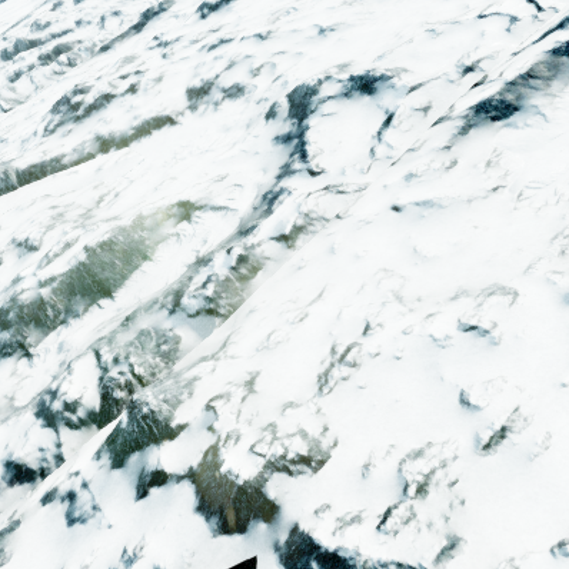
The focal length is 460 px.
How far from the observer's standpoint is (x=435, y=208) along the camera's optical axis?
250 cm

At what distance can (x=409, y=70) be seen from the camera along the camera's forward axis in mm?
3345

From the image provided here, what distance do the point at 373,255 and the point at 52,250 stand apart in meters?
2.27

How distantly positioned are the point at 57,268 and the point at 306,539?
95.9 inches

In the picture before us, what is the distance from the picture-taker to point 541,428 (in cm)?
165

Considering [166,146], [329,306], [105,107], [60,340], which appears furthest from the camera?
[105,107]

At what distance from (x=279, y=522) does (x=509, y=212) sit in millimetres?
1795

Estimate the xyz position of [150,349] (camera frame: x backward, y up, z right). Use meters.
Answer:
(-2.44, -0.35, -0.74)

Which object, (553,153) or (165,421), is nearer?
(165,421)

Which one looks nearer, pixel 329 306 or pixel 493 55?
pixel 329 306

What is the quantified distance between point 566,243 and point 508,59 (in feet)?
5.73

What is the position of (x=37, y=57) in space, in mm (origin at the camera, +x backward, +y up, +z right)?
(-7823, 4222, -4592)

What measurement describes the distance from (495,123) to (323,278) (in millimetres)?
1433

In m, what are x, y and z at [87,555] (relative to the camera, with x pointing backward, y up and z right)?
(-1.81, -1.09, -0.80)

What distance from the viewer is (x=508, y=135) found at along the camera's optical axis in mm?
2783

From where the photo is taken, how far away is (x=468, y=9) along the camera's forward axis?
379 centimetres

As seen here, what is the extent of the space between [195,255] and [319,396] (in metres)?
1.47

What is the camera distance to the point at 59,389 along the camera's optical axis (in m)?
2.32

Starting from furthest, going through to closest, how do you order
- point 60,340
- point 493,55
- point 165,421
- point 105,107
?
1. point 105,107
2. point 493,55
3. point 60,340
4. point 165,421

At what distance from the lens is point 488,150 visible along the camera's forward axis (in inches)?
108

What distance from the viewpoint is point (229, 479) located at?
1716mm

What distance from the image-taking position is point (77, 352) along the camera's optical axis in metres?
2.69

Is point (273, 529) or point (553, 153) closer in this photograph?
point (273, 529)
